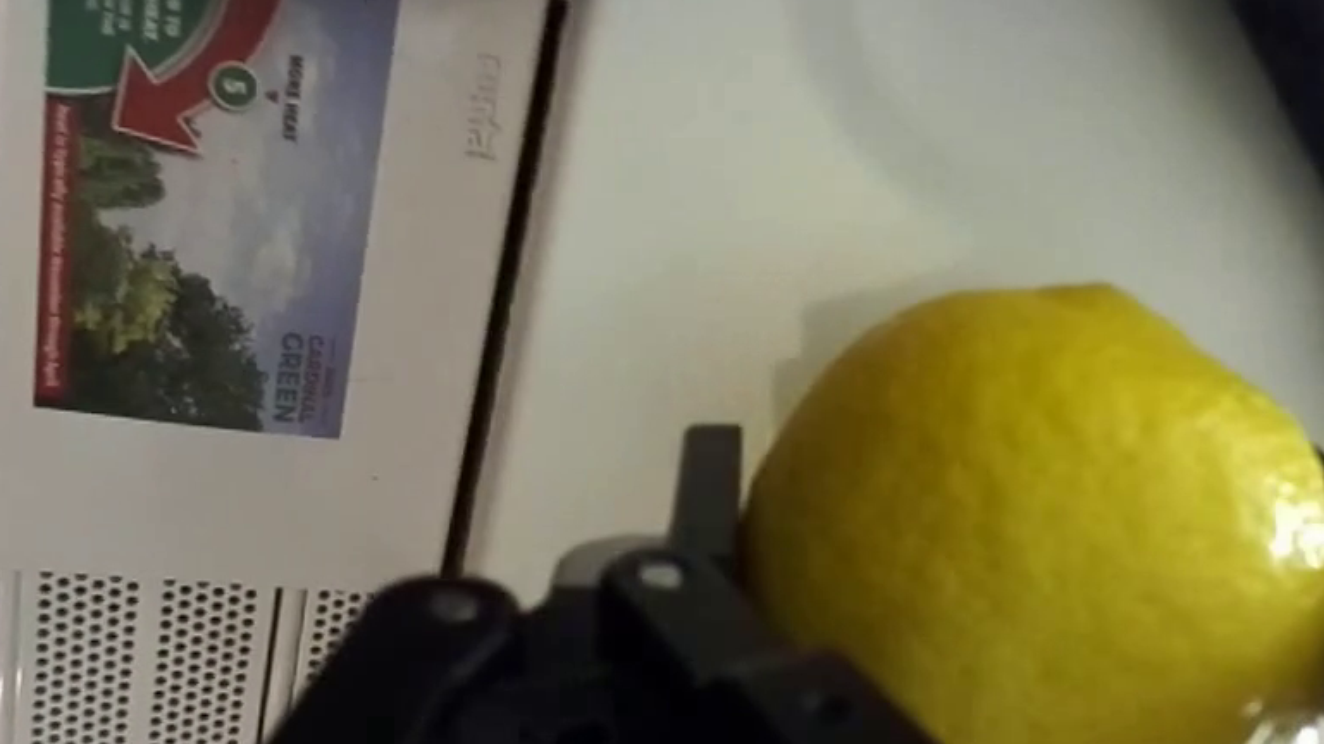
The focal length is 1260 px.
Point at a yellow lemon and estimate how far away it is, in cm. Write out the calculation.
Pixel: (1056, 550)
Edges: (825, 368), (1300, 713)
Span in the image = √((1300 - 825)² + (713 - 368)²) = 587 px
Real span ≈ 6.2 cm
Depth = focal length · real span / span in the image = 1260 · 6.2 / 587 = 13.3 cm
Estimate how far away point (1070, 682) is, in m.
0.125
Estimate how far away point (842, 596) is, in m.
0.132
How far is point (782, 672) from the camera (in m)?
0.099
